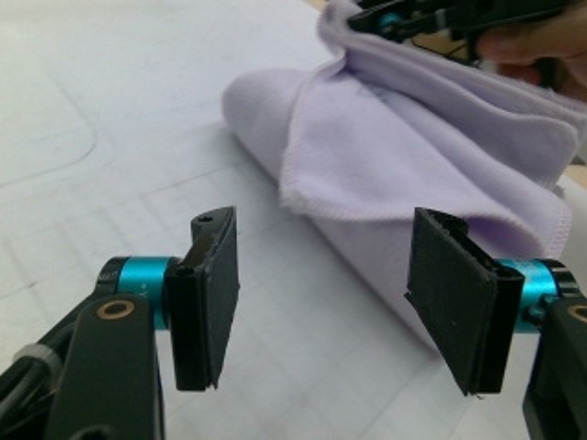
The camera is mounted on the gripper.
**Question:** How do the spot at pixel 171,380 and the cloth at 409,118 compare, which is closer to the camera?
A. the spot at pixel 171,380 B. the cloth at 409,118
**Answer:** A

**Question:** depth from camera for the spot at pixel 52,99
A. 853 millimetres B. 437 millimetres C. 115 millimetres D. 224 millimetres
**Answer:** D

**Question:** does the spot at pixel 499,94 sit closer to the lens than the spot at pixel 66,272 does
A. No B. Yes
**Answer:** A

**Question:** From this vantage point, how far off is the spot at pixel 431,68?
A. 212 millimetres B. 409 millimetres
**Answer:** A

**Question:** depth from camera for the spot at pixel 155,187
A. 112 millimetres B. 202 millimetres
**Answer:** B

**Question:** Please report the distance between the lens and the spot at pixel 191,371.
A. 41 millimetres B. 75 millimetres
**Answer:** B

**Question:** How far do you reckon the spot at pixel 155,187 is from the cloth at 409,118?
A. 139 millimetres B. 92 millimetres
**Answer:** A

